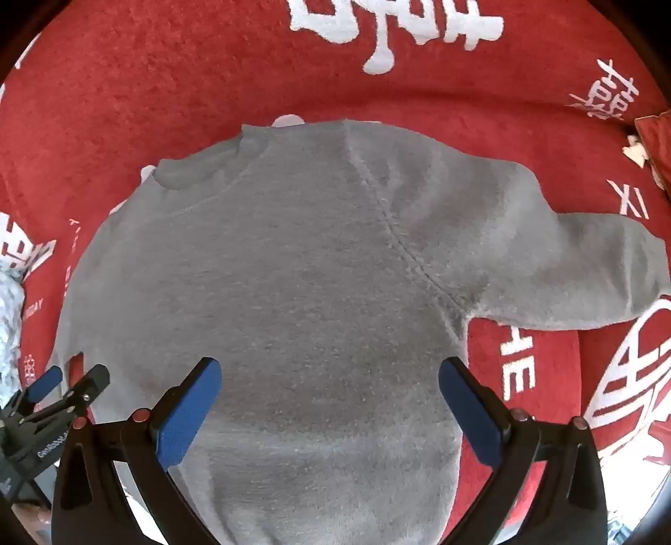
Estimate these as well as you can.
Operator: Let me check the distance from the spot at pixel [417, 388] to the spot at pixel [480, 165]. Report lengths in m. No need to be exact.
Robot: 0.18 m.
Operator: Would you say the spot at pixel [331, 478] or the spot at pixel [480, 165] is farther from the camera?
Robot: The spot at pixel [480, 165].
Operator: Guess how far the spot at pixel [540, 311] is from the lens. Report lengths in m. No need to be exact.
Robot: 0.14 m.
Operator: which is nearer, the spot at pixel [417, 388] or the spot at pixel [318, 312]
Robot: The spot at pixel [417, 388].
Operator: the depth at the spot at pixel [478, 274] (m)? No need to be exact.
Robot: 0.16 m.
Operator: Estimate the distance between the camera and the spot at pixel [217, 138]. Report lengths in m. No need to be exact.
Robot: 0.25 m.
